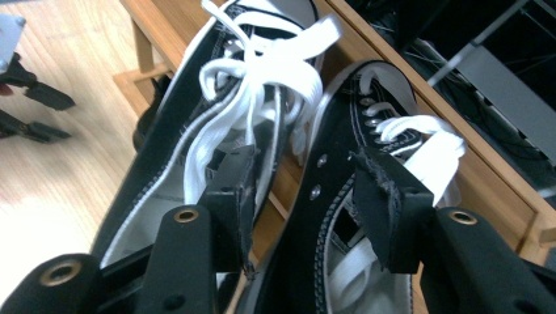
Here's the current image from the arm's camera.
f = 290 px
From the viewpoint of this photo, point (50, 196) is 31 cm away.
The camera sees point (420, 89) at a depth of 29 cm.
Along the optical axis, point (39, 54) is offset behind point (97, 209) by 7 cm.
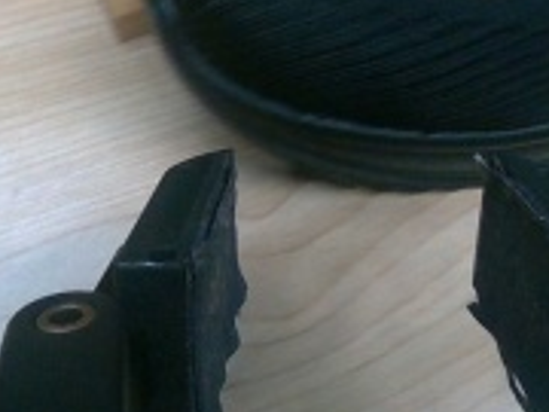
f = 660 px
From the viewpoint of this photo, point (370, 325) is 15 cm away.
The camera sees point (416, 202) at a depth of 16 cm.
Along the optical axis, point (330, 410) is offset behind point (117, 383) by 8 cm.
